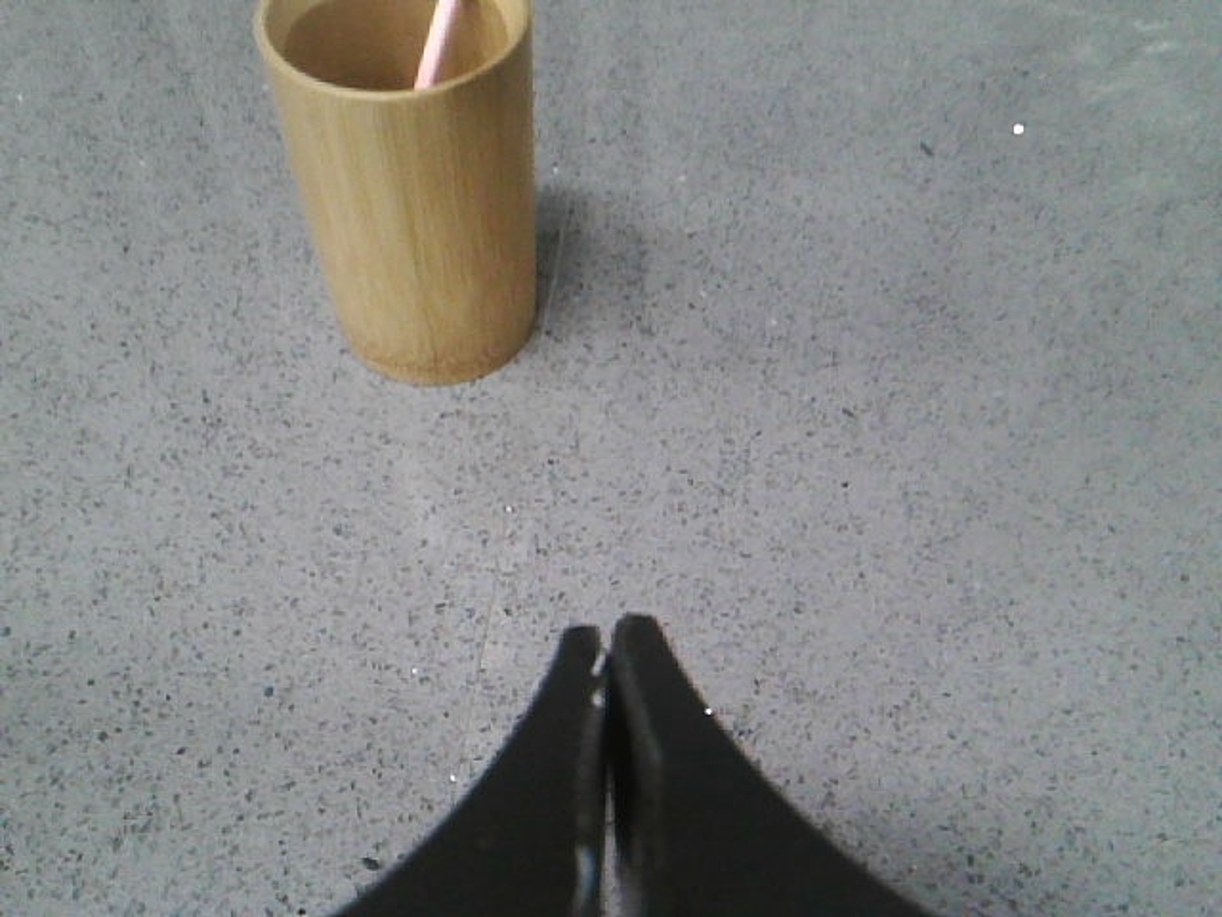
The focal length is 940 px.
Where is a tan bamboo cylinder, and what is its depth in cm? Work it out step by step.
Location: (413, 176)
Endpoints: (300, 193), (533, 188)
Size in the image = sqrt((533 - 300)^2 + (193 - 188)^2) = 233 px
Real size ≈ 7.3 cm
Distance from the camera = focal length * real size / size in the image = 940 * 7.3 / 233 = 29.5 cm
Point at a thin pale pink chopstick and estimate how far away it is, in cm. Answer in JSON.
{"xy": [426, 71], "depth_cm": 30.5}
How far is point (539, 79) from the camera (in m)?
0.47
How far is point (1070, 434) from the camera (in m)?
0.36
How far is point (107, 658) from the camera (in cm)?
29.3
